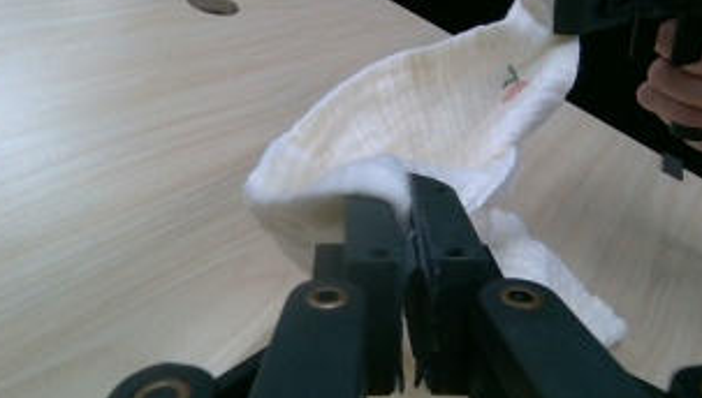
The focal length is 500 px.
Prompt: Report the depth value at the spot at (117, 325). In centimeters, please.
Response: 21.7 centimetres

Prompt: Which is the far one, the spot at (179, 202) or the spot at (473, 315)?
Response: the spot at (179, 202)

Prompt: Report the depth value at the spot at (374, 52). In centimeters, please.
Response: 50.7 centimetres

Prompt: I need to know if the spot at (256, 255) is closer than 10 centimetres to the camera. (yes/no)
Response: no

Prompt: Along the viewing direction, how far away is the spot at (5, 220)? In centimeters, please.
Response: 23.8 centimetres

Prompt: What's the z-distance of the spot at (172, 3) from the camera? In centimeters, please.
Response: 45.7 centimetres

